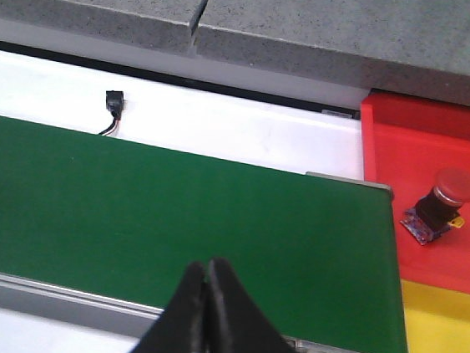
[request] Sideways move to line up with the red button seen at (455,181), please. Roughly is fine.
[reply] Right: 22 centimetres
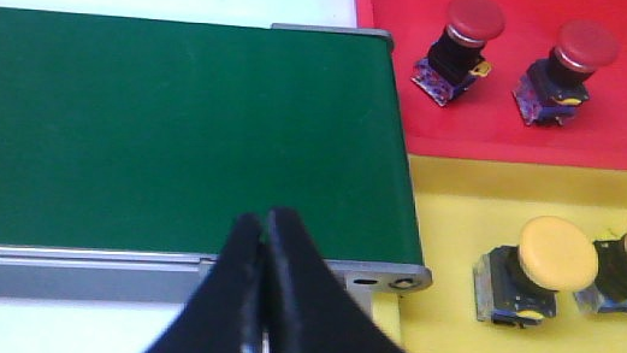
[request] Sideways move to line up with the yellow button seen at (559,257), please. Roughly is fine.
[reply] Right: 14 centimetres
